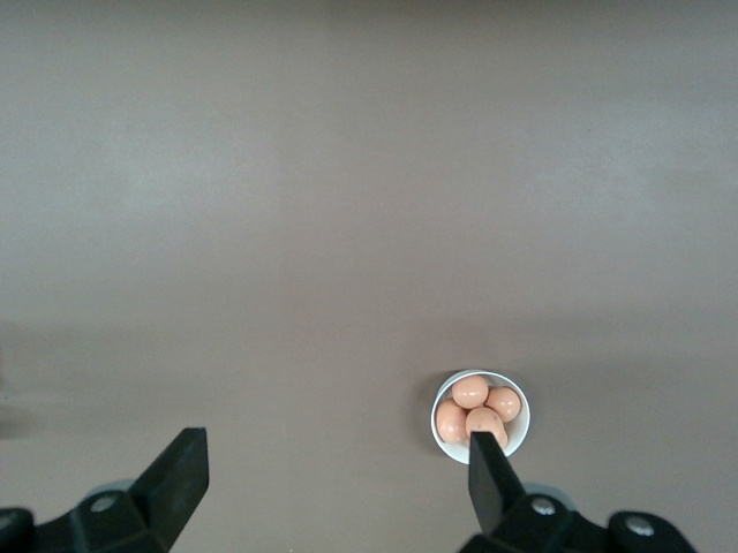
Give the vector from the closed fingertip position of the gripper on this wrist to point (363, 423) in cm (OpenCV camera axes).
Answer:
(0.1, 12.9, 41.6)

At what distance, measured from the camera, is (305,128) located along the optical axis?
535mm

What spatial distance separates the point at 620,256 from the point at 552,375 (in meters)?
0.172

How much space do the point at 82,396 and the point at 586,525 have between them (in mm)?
644

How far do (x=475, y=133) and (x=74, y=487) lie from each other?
69.5 centimetres

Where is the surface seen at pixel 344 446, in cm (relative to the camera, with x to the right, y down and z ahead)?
(-3.6, 22.0, 58.3)

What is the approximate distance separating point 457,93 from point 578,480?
1.714 ft

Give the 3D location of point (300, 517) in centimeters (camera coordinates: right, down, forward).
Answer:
(-9.6, 32.2, 59.5)

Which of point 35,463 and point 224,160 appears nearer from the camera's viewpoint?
point 224,160

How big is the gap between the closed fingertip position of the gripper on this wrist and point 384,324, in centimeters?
40.1

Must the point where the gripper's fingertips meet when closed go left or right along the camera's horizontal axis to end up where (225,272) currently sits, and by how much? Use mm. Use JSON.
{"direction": "left", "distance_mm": 172}

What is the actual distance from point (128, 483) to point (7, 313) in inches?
10.59

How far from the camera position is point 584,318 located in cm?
56.3

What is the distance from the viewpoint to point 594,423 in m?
0.579

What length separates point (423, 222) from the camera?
1.799 feet

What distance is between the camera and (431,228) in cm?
54.9

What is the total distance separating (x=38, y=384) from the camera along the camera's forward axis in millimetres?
574

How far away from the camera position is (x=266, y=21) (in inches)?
20.48

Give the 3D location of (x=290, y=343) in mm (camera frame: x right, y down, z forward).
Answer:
(-104, 83, 567)

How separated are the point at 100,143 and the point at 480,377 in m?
0.541

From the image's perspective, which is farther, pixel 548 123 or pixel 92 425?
pixel 92 425

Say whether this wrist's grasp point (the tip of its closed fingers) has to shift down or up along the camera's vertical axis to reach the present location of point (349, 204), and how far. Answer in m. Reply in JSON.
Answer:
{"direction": "up", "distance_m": 0.150}

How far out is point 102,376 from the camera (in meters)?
0.572

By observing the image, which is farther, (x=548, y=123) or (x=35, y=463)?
(x=35, y=463)

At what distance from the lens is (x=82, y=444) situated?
1.914 feet
